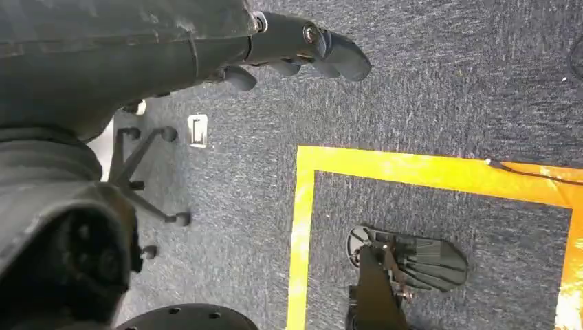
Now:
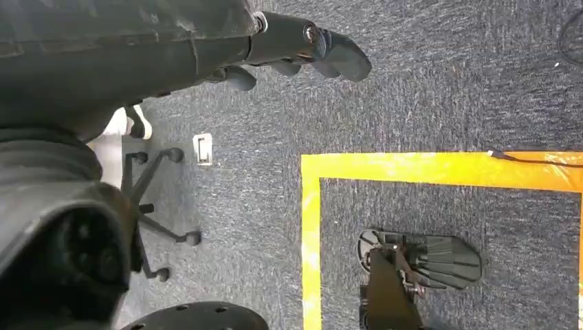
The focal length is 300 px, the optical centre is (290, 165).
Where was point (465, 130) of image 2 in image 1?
[465, 137]
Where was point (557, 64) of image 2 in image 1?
[564, 78]
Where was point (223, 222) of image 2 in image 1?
[214, 205]
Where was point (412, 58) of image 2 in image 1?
[419, 58]
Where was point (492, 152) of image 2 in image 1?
[490, 161]
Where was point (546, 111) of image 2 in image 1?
[548, 125]
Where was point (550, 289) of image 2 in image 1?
[530, 297]
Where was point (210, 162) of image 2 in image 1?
[204, 144]
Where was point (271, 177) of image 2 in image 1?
[266, 165]
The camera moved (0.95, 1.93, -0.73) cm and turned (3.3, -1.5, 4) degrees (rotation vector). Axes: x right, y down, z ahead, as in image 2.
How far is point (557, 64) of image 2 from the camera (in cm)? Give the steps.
Same point in image 1: (564, 78)
Lens distortion: small
Corrected for the turn = (564, 78) rotated by (-3.3, 1.5, -4) degrees = (568, 75)
Parallax in x = 568 − 557 = 11 px
Pixels from centre = 568 − 290 = 278 px
Depth = (focal length × move right − pixels from centre × move ahead) / parallax = (300 × 0.95 − 278 × (-0.73)) / 11 = (285 − (-202.94)) / 11 = 487.94 / 11 = 44.4 cm
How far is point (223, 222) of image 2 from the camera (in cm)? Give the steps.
Same point in image 1: (214, 205)
Lens distortion: small
Corrected for the turn = (214, 205) rotated by (-3.3, 1.5, -4) degrees = (225, 227)
Parallax in y = 227 − 222 = 5 px, too small to triangulate
Depth ≈ 104.3 cm
